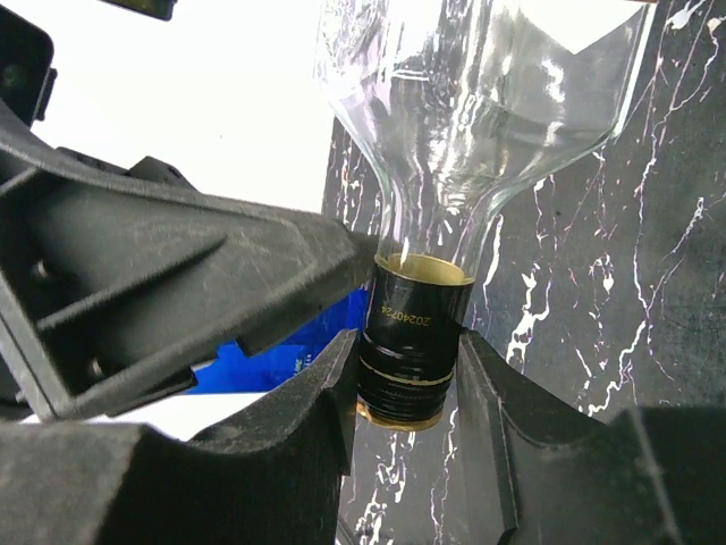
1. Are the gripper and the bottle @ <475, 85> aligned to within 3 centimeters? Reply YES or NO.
NO
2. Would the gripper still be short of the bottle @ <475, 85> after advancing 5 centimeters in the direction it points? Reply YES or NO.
NO
